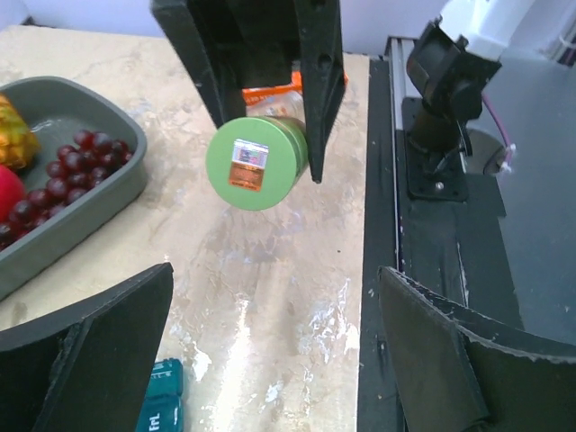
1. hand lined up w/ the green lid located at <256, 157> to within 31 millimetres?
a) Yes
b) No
a
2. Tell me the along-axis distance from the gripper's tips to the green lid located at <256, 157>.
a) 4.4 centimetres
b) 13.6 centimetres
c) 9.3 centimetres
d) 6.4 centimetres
d
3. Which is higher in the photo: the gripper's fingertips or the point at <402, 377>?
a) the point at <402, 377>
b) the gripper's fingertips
b
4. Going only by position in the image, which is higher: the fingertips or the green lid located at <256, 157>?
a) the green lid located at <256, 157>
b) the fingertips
a
